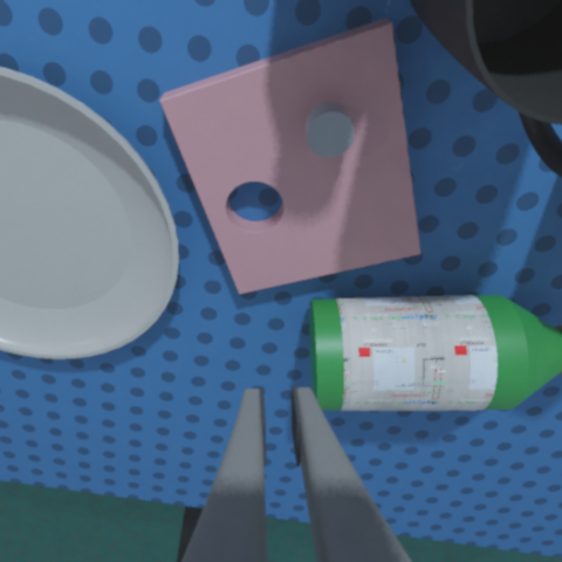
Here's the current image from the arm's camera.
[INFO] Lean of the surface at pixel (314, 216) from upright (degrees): 90°
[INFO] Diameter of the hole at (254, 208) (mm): 32 millimeters
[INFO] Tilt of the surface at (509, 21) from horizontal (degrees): 0°
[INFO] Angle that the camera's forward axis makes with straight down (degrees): 37°
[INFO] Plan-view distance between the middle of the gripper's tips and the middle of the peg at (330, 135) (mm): 37 millimeters
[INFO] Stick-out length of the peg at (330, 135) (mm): 15 millimeters
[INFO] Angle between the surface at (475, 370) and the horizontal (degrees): 28°
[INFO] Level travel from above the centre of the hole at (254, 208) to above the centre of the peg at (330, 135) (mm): 59 millimeters
